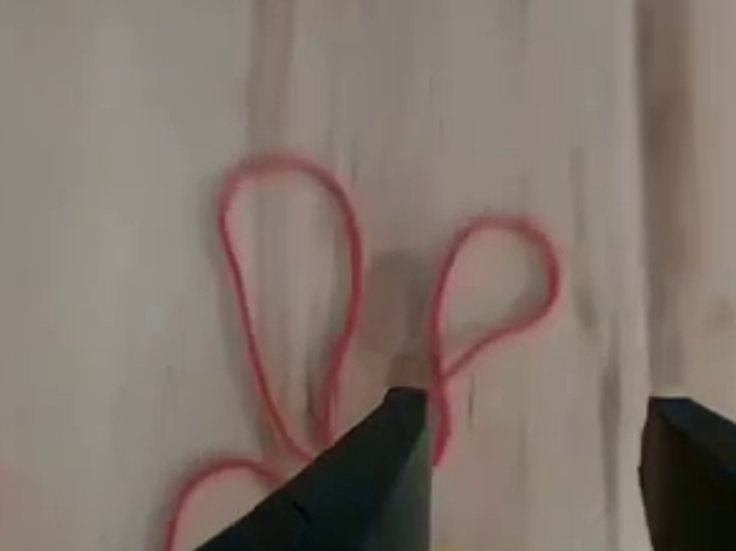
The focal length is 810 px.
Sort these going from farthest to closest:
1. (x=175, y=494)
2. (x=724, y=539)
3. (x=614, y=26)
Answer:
(x=614, y=26)
(x=175, y=494)
(x=724, y=539)

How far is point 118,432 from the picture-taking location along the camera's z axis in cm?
18.4

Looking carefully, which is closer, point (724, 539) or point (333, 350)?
point (724, 539)

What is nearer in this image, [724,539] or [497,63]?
[724,539]

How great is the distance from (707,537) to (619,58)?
0.155 metres

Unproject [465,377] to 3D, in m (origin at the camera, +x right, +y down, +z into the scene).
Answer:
(0.024, 0.024, 0.191)

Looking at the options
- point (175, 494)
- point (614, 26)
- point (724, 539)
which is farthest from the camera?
point (614, 26)

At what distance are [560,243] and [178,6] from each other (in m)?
0.107

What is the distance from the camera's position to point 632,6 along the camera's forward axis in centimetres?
20.7

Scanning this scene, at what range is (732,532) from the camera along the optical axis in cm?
7.2

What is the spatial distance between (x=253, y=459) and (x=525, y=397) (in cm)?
6.4

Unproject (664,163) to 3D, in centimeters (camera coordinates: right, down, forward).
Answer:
(7.7, -2.9, 20.2)

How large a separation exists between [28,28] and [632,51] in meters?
0.146

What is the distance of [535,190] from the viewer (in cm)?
19.9

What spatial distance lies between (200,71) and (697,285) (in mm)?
133

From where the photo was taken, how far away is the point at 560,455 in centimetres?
19.0

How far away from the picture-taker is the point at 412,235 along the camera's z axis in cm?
19.5

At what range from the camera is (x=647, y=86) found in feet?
0.671

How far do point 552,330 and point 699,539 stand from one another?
0.381ft

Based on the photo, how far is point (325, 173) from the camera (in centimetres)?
19.4

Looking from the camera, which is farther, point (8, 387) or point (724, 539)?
point (8, 387)

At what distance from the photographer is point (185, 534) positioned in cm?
18.2

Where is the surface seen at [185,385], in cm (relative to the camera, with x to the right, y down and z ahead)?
(-3.9, 2.4, 18.6)
